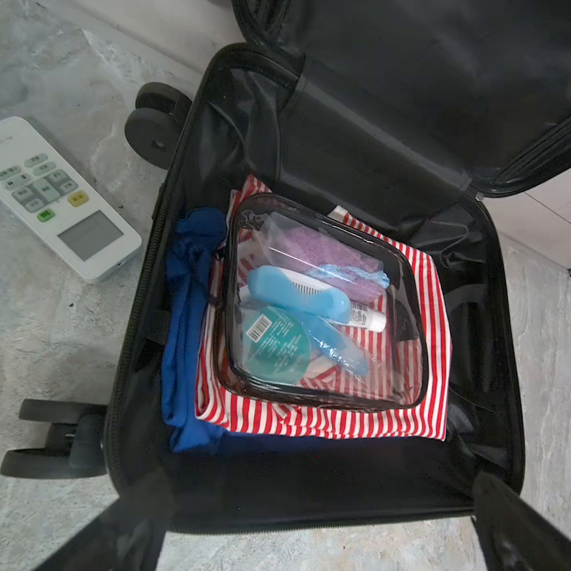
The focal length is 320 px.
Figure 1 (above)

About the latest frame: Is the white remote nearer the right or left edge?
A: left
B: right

A: left

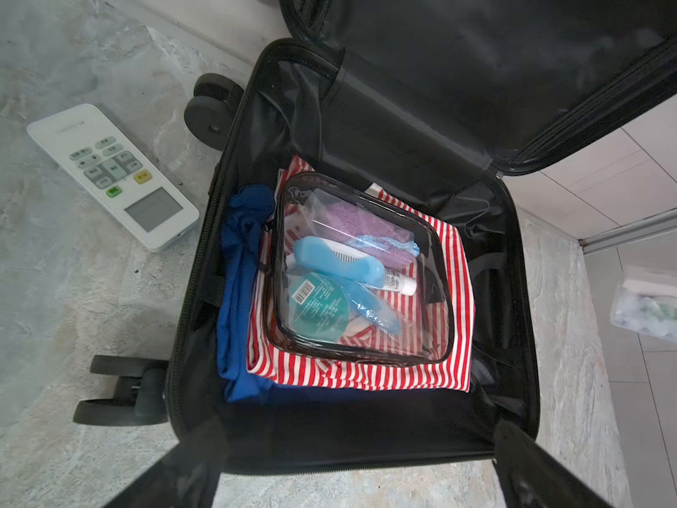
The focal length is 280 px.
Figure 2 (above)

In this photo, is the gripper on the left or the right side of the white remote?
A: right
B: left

A: right

